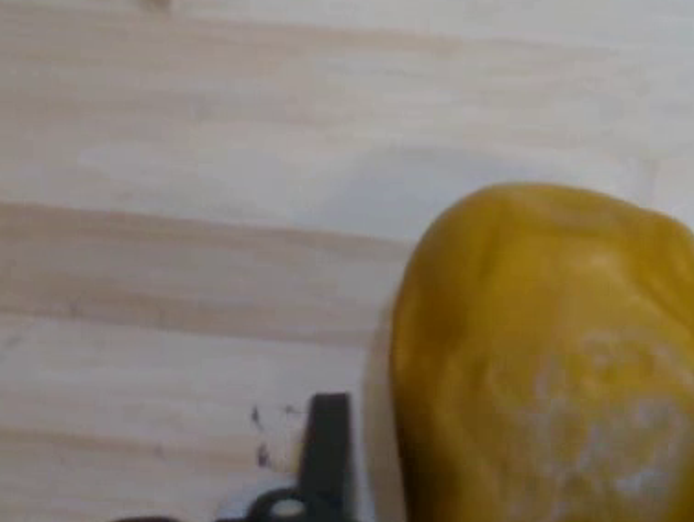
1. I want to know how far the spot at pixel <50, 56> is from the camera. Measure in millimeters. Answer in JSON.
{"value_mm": 256}
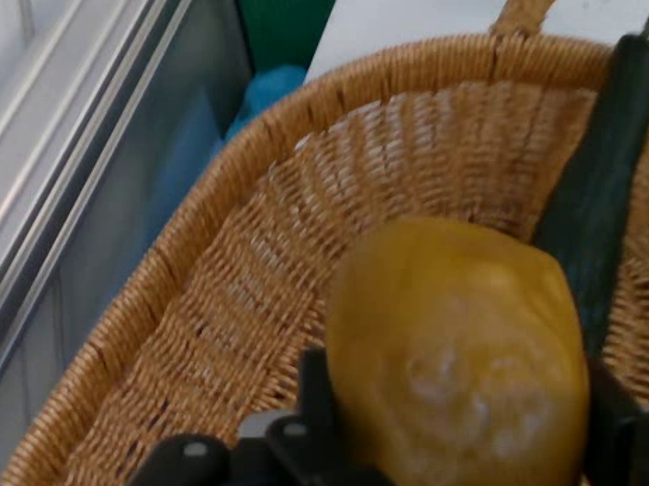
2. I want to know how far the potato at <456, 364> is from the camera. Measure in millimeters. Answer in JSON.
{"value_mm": 149}
